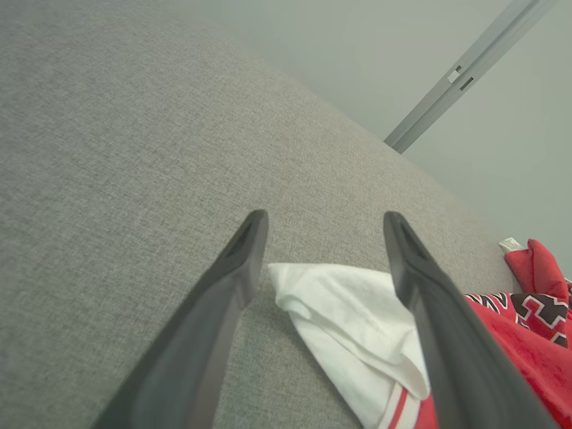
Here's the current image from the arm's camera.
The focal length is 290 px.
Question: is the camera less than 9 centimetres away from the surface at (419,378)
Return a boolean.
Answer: False

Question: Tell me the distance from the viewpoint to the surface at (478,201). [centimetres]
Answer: 80.8 centimetres

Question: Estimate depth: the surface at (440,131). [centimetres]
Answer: 70.3 centimetres

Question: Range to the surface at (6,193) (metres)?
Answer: 0.131 metres

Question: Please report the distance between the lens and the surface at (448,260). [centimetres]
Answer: 27.6 centimetres

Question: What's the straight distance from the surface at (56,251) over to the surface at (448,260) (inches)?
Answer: 11.8 inches

